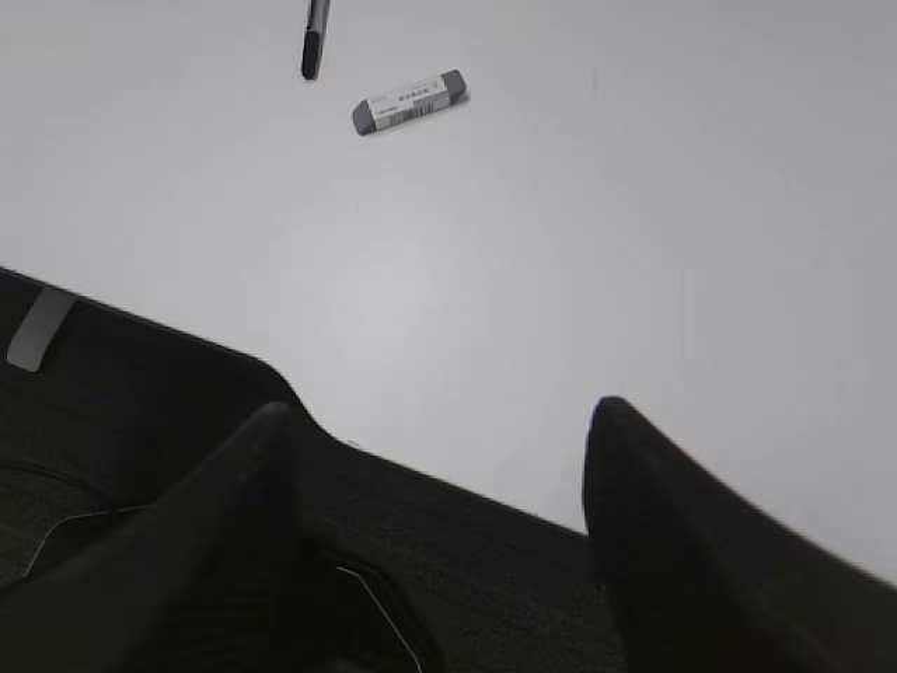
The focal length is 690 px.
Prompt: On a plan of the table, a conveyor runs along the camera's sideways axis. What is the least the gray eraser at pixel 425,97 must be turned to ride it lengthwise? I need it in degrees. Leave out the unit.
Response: 21

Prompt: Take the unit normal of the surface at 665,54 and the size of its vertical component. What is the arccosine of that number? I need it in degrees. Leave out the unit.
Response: 0

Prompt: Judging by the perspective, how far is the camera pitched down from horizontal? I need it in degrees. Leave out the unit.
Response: 71

